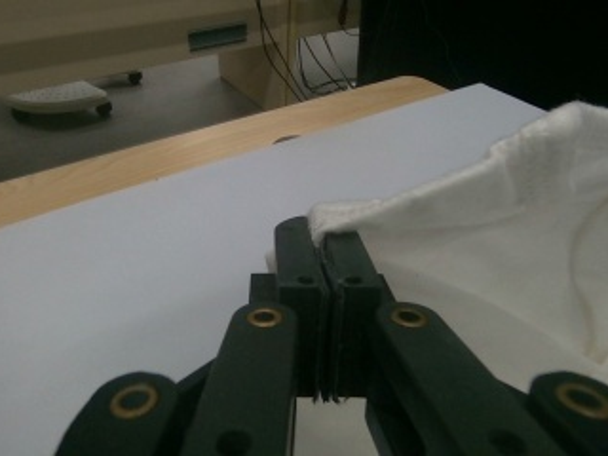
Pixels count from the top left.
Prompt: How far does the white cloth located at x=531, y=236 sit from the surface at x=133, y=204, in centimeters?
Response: 25.5

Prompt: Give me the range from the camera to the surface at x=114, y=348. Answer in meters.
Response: 0.209

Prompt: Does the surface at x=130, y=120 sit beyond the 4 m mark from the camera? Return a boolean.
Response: false

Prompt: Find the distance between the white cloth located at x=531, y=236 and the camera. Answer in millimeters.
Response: 157

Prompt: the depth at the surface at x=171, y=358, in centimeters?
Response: 20.8

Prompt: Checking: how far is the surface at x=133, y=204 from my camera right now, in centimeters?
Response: 29.9

